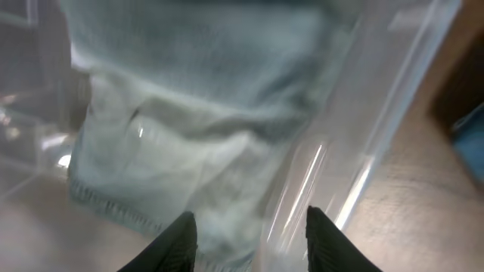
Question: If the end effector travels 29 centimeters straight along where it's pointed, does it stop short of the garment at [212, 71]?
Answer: No.

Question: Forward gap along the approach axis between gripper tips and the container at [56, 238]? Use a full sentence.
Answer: To be level with the container at [56, 238], the gripper must still advance 17.7 centimeters.

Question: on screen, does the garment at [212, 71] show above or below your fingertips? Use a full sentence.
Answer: In the photo, the garment at [212, 71] is above the fingertips.

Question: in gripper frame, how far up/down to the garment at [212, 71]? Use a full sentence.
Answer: The TCP, moving up or down in the gripper's frame to center on the garment at [212, 71], needs to go 3.1 centimeters up.

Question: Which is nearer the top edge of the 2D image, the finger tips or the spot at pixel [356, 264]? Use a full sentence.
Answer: The finger tips are nearer the top of the 2D image than the spot at pixel [356, 264].

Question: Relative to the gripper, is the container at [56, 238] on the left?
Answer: Yes.

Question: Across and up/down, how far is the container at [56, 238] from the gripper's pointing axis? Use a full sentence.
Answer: Aligning the claw with the container at [56, 238] in the gripper frame takes 26.0 centimeters left and 20.4 centimeters down.

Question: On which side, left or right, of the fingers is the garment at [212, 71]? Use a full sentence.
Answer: The garment at [212, 71] lies to the gripper's left.

